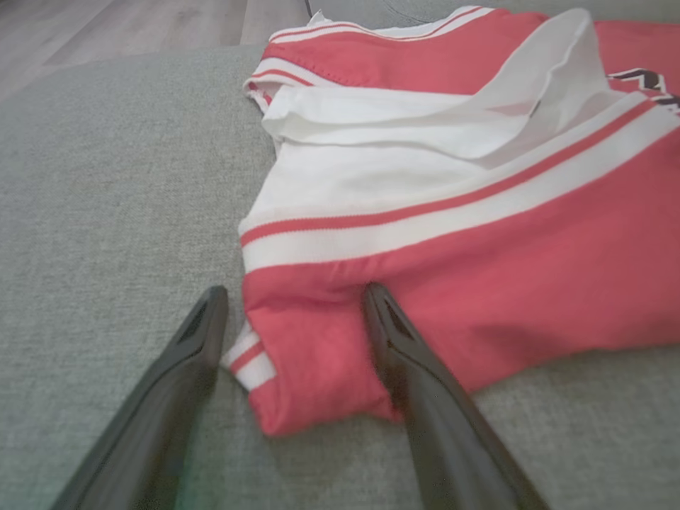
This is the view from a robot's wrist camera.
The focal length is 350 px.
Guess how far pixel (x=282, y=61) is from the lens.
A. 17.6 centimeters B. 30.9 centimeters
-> A
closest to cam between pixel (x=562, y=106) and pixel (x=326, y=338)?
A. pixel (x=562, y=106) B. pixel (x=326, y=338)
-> B
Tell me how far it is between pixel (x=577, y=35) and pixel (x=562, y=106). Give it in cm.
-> 2.1 centimeters
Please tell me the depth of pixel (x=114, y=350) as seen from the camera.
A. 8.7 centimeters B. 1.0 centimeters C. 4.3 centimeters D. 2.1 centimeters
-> A
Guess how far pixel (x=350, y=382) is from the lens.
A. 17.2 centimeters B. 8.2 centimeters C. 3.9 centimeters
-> B
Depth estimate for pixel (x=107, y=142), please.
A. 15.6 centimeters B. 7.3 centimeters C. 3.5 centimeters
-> A
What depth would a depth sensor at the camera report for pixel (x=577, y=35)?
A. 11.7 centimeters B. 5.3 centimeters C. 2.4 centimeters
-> A
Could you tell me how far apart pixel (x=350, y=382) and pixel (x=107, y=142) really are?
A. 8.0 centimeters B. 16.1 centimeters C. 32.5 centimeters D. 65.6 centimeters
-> B
